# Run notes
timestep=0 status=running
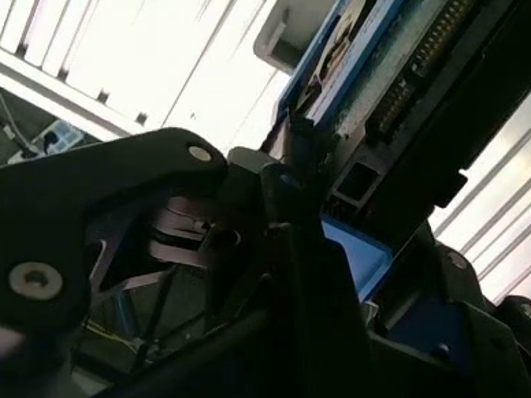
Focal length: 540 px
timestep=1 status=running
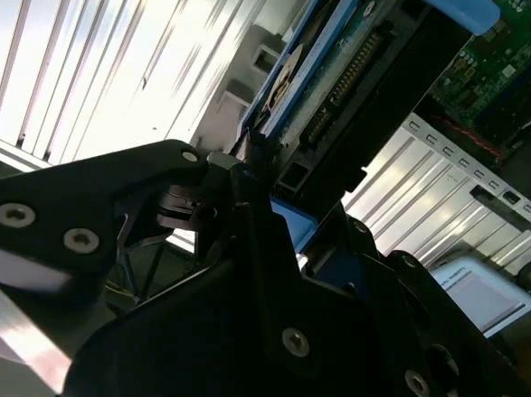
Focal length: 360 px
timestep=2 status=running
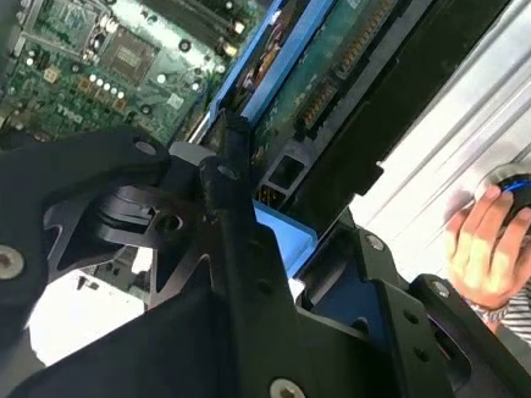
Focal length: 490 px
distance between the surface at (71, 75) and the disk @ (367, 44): 39 cm
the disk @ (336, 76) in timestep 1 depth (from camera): 11 cm
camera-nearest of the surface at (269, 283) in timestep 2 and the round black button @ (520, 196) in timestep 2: the surface at (269, 283) in timestep 2
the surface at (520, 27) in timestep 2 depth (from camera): 45 cm
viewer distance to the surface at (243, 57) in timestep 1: 45 cm
